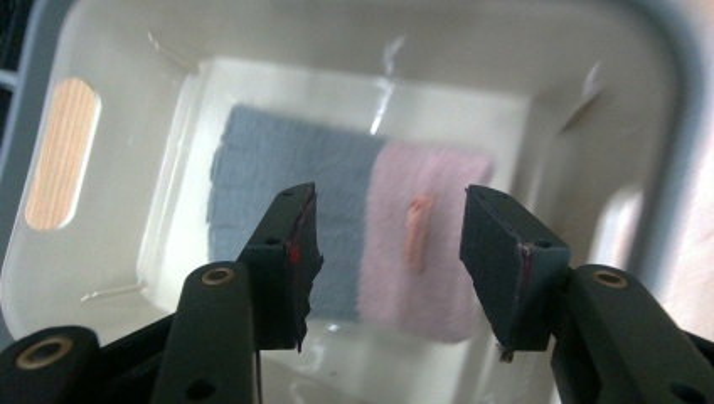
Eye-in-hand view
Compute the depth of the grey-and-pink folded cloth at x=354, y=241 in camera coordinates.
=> Approx. 18.1 cm.
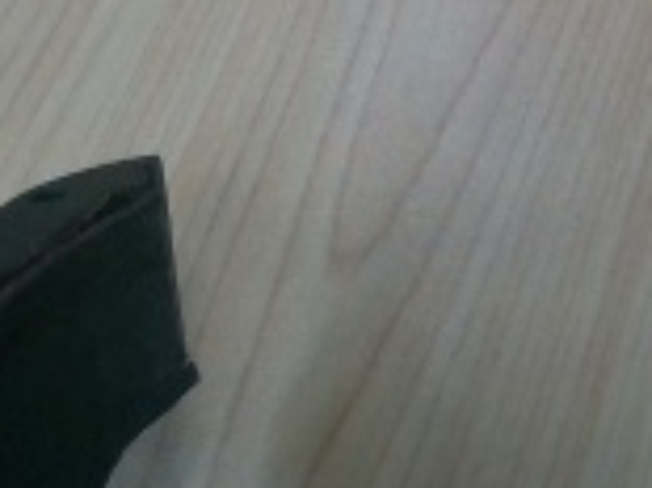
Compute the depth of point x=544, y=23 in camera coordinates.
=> Approx. 11.9 cm.
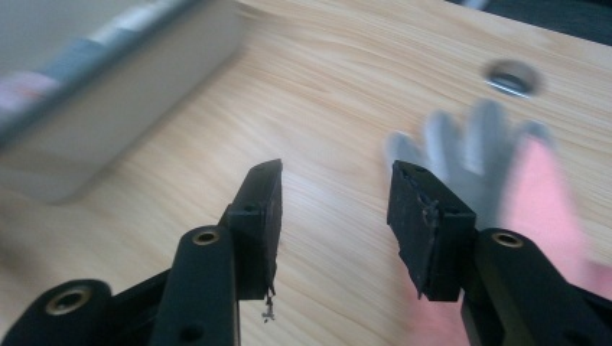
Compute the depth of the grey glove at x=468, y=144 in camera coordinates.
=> Approx. 22.8 cm.
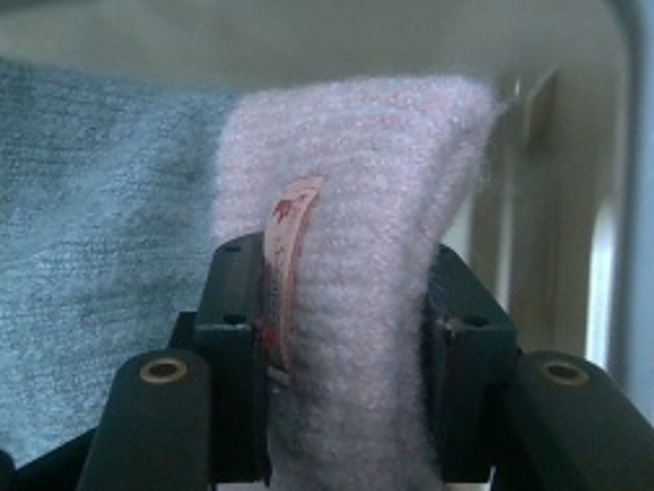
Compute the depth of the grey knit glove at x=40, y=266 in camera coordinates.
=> Approx. 10.3 cm.
